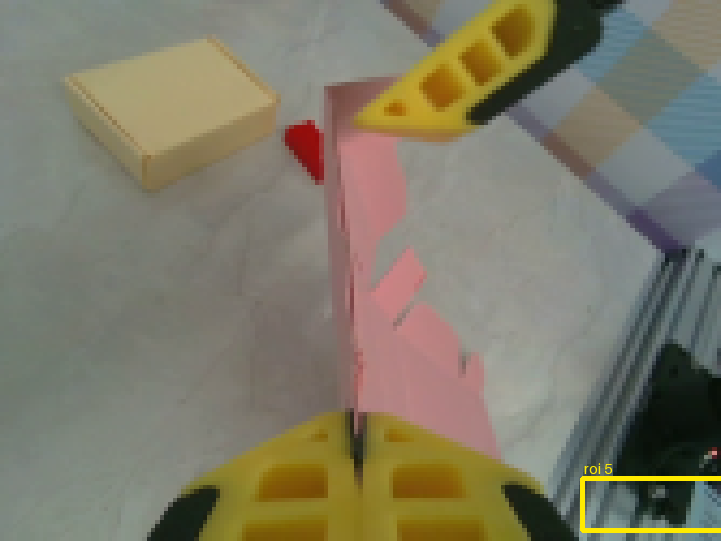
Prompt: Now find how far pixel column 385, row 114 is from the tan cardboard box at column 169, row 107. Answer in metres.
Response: 0.315

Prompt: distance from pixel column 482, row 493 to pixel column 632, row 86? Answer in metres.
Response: 0.695

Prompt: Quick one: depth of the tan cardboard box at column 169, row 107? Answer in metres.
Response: 0.383

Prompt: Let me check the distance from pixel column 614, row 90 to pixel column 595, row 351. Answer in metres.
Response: 0.373

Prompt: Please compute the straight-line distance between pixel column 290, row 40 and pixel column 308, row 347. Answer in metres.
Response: 0.404

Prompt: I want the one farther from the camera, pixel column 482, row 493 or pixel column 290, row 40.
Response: pixel column 290, row 40

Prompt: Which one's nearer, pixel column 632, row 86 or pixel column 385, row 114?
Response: pixel column 385, row 114

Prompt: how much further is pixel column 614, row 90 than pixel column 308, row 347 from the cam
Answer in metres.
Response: 0.238

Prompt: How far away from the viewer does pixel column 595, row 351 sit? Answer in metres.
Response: 0.472

